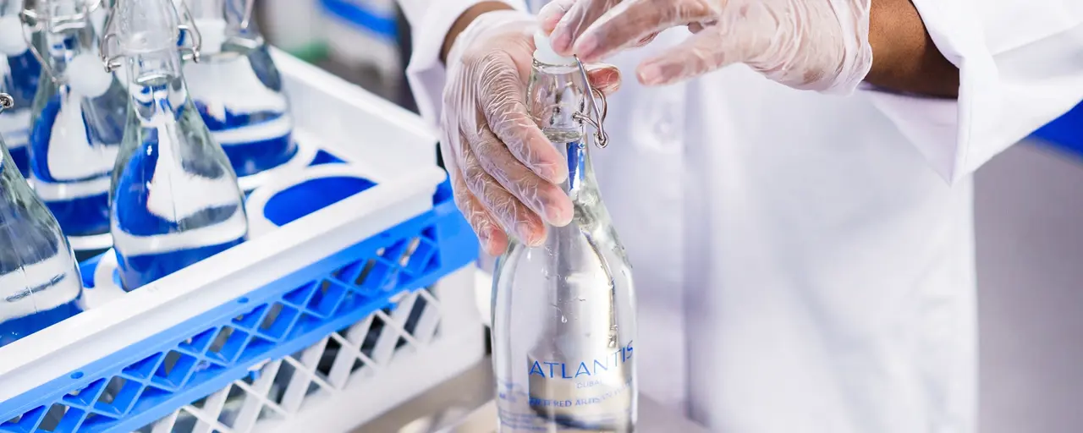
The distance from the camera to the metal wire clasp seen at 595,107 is 87 cm.
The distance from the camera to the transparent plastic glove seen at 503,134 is 89 cm.
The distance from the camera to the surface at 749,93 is 110 cm.
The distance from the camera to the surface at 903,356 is 114 cm.
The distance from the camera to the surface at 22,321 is 88 cm.
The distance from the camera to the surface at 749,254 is 113 cm.
